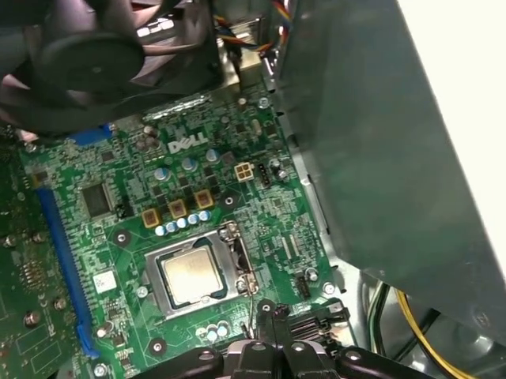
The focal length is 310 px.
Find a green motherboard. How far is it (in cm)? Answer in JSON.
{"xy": [186, 219], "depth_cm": 20.5}
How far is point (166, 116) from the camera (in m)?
0.211
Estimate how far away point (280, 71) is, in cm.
20.0
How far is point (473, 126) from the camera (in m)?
0.071
